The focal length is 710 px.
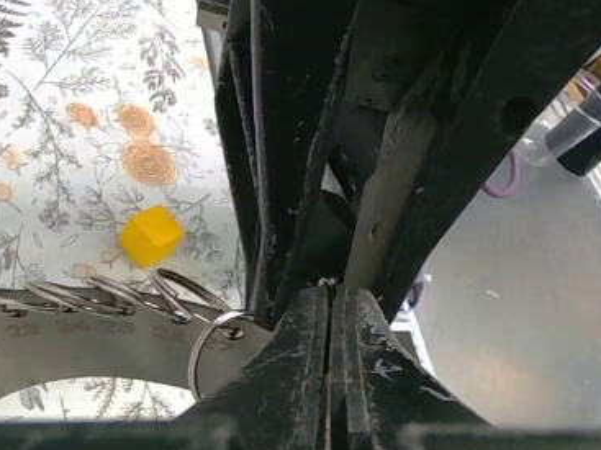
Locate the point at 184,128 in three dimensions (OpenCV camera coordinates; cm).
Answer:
(-8.7, -7.3, 53.7)

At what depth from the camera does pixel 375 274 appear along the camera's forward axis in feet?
0.493

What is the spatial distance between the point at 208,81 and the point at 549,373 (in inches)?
14.74

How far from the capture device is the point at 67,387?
0.373 m

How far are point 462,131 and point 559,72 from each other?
0.020 meters

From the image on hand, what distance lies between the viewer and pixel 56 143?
467 mm

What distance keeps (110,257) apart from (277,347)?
1.143 ft

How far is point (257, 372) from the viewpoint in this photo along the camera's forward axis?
0.314ft

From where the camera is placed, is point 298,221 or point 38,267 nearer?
point 298,221

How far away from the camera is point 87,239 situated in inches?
17.09

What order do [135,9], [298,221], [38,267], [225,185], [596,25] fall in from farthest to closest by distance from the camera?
[135,9], [225,185], [38,267], [298,221], [596,25]

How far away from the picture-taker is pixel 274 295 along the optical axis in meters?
0.153

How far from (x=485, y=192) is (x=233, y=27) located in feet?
1.903

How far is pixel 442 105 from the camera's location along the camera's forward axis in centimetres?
13.4

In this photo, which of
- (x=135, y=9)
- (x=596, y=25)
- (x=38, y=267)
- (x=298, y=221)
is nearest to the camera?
(x=596, y=25)

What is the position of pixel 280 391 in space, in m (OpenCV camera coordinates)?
(-0.002, 0.021, 0.088)

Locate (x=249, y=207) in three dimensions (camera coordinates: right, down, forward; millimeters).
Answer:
(-12, -5, 179)

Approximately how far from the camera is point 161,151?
1.676 ft

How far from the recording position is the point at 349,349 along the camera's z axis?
10.3cm

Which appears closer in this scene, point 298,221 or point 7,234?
point 298,221

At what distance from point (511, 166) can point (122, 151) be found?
44.7 cm

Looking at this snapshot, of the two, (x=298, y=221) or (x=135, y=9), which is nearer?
(x=298, y=221)

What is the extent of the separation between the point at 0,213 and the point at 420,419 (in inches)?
15.15
